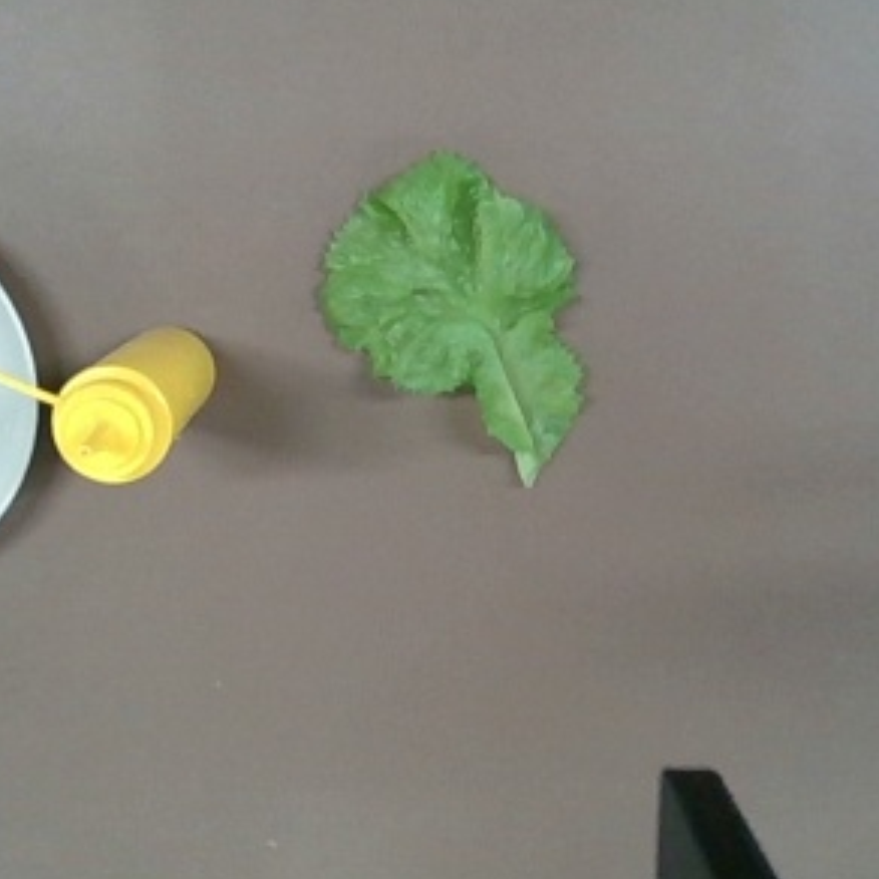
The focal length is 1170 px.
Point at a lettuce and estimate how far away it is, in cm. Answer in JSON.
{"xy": [459, 290], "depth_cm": 57.4}
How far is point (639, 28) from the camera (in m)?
0.572
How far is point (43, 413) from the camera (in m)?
0.597
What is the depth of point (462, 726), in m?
0.623
